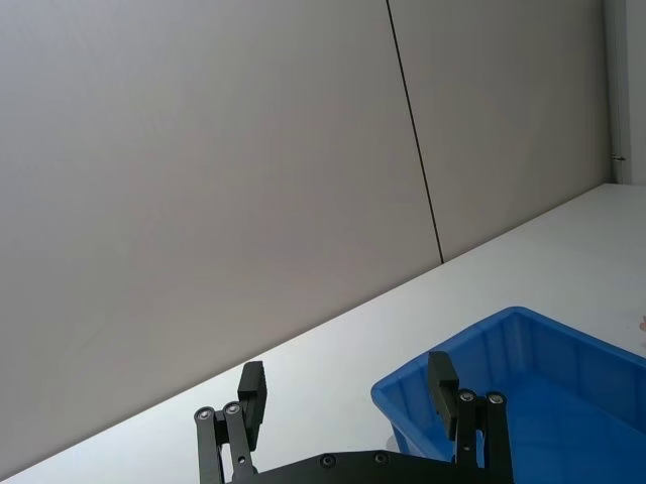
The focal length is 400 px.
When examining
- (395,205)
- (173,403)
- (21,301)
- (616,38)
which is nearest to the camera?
(21,301)

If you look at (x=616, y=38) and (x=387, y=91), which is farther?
(x=616, y=38)

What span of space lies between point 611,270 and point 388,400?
38.8cm

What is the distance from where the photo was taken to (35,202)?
0.44 meters

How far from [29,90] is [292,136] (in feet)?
0.97

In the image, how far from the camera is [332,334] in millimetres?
568

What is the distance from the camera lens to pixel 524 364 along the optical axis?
1.283 feet

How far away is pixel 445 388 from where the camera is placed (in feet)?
0.52

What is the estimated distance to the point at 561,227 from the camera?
667 mm

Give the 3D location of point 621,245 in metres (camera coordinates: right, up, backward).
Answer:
(0.423, -0.014, -0.562)

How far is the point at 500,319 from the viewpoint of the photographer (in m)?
0.38

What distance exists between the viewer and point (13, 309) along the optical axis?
0.45 meters

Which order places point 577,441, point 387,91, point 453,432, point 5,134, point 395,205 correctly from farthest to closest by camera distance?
point 395,205, point 387,91, point 5,134, point 577,441, point 453,432

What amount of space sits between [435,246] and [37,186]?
557 mm

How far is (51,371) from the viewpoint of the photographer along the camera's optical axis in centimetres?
47.5

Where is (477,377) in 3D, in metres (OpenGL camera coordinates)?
(0.145, -0.135, -0.376)

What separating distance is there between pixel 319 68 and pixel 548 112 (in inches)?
17.15

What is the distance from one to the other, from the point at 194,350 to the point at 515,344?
398 millimetres

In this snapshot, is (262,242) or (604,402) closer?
(604,402)

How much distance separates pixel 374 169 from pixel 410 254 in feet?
0.50

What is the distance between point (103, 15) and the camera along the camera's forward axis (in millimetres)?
435

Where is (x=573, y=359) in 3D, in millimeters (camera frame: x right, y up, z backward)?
(213, -105, -336)
